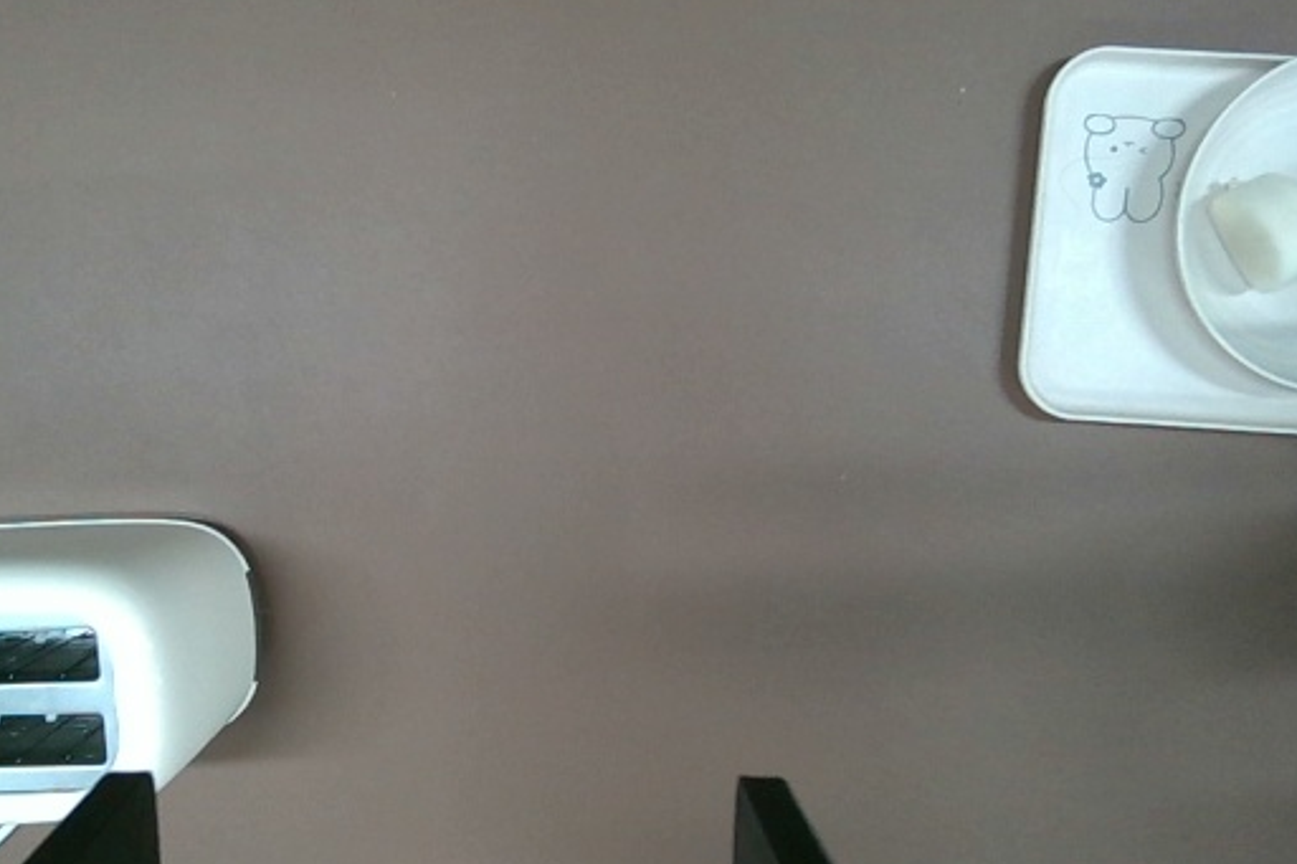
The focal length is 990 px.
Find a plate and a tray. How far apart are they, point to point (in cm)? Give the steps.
Plate: pixel (1262, 135), depth ~ 58.5 cm
Tray: pixel (1115, 350), depth ~ 59.7 cm
Gap in the image plane ~ 15.2 cm
Depth gap = 59.7 - 58.5 = 1.2 cm
Straight-line distance = sqrt(gap in the image plane**2 + depth gap**2) = sqrt(15.2**2 + 1.2**2) = 15.2 cm
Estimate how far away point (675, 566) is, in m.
0.62
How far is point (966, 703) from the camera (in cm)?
62.2
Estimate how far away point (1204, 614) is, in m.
0.61
